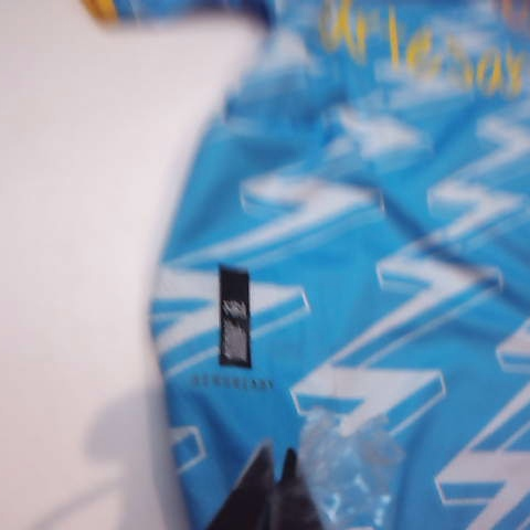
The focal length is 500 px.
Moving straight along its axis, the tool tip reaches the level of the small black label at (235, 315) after 13.7 cm.
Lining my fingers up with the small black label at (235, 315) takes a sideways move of 3.7 cm to the left.
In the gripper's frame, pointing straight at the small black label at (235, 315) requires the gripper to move down.
